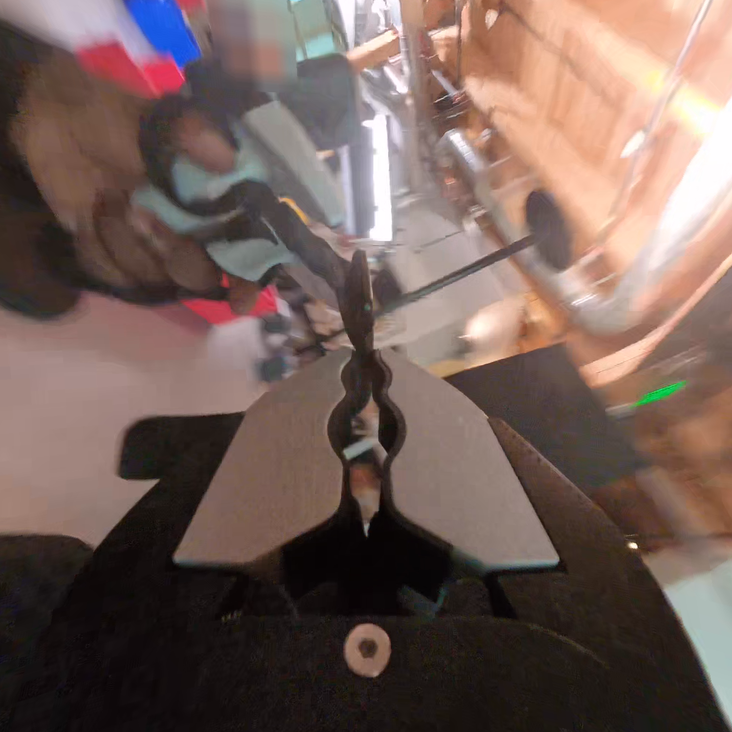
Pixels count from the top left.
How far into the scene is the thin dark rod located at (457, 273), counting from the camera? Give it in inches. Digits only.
75.4

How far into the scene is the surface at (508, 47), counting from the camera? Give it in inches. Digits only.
166.2

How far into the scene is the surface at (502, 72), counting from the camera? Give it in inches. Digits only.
175.6

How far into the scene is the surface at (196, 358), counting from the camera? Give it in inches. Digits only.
20.2

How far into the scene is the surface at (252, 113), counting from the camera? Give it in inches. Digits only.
5.7

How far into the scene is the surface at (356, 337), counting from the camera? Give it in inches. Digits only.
5.1

